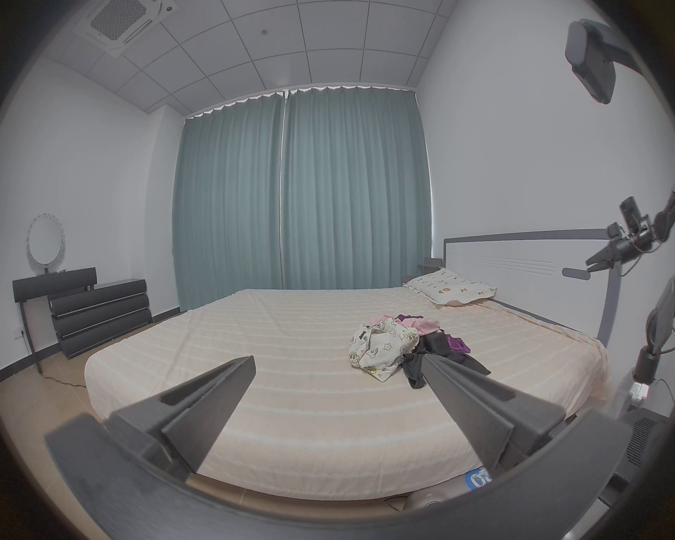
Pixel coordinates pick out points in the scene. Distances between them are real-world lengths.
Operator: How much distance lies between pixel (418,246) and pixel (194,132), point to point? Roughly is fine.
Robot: roughly 345 centimetres
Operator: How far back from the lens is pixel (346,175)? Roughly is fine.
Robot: roughly 187 centimetres
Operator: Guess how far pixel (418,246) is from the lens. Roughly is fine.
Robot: roughly 198 centimetres
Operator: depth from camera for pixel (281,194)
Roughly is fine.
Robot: roughly 190 centimetres
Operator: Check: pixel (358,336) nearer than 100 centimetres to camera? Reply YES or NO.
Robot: YES
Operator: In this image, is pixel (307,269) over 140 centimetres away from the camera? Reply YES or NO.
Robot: YES
